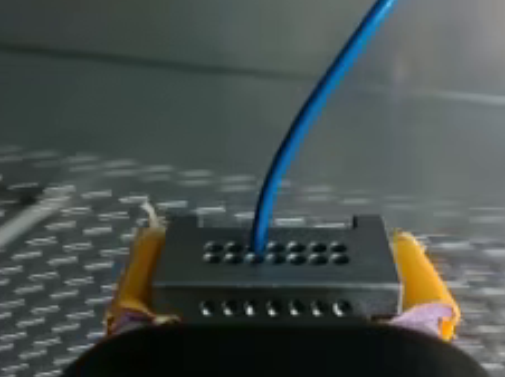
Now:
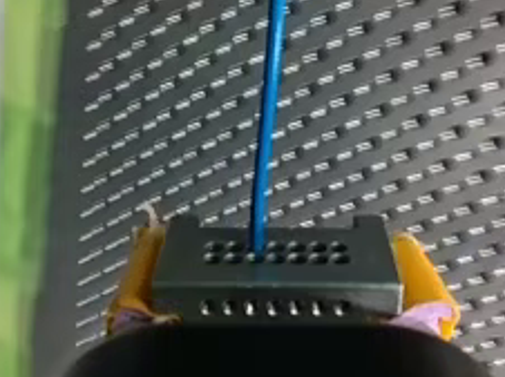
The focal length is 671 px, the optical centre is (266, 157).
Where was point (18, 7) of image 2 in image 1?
out of view
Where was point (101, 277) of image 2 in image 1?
out of view
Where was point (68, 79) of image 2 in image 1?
out of view
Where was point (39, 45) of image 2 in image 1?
out of view
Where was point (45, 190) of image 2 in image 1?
out of view
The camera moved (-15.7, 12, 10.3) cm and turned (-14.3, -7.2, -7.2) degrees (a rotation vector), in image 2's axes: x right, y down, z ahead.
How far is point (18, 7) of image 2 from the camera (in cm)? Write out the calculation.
In image 1: out of view, so can't triangulate
Depth by eye ≈ 40.2 cm
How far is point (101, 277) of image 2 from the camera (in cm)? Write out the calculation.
In image 1: out of view, so can't triangulate
Depth by eye ≈ 47.9 cm
